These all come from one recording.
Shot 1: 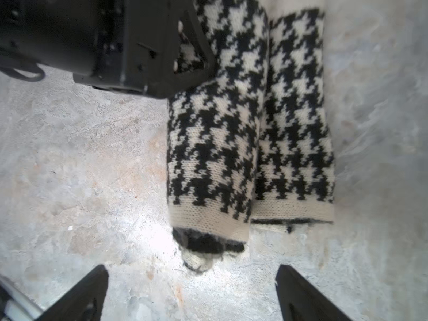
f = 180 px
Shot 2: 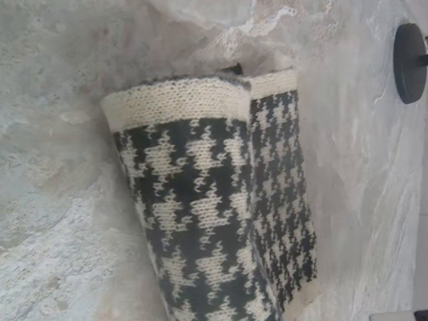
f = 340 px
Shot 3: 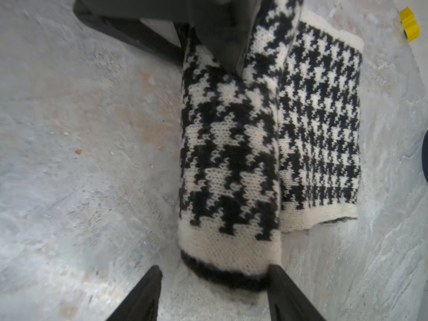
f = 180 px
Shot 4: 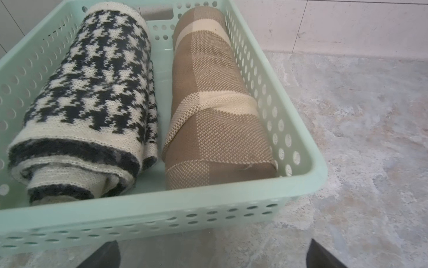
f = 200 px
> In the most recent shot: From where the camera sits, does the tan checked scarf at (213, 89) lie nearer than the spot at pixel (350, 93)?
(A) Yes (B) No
(A) Yes
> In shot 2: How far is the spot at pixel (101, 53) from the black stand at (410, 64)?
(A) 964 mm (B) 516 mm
(B) 516 mm
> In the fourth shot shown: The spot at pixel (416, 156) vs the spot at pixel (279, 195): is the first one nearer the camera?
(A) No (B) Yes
(A) No
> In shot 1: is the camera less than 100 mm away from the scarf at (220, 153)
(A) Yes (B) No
(B) No
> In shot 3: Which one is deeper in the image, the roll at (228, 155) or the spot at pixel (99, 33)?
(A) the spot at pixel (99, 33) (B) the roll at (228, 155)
(A) the spot at pixel (99, 33)
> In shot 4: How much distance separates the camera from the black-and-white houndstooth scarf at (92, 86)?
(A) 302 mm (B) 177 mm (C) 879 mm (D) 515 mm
(B) 177 mm
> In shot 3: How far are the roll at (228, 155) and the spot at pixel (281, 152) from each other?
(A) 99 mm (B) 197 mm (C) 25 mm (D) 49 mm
(A) 99 mm
